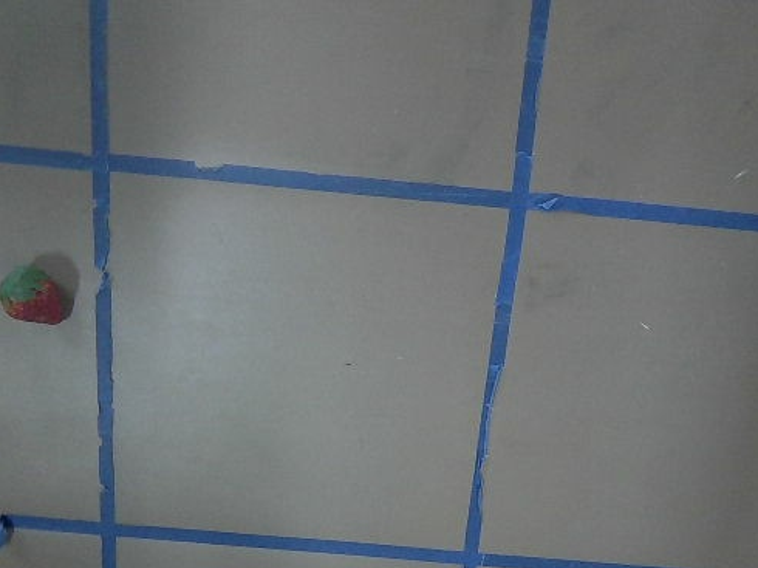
Please work out how wide the strawberry at column 28, row 294 is.
3.0 centimetres

Depth of the strawberry at column 28, row 294 from the viewer?
40.3 centimetres

